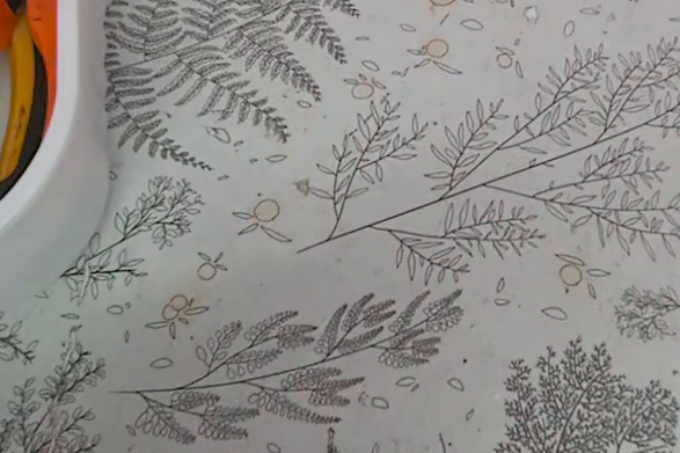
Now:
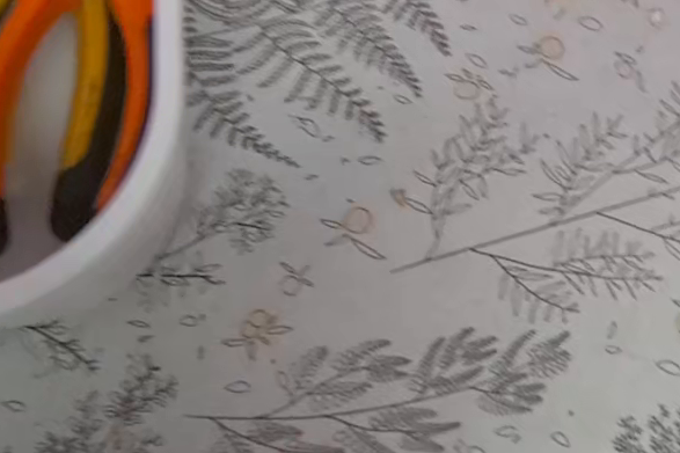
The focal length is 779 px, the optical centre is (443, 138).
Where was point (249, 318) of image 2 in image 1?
[170, 302]
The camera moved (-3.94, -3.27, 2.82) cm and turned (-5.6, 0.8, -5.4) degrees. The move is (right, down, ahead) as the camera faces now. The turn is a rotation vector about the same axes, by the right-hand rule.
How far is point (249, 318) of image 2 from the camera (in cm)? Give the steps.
Same point in image 1: (170, 302)
Lens distortion: small, but non-square pixels can throw off triangulation
Depth by eye ≈ 23.0 cm
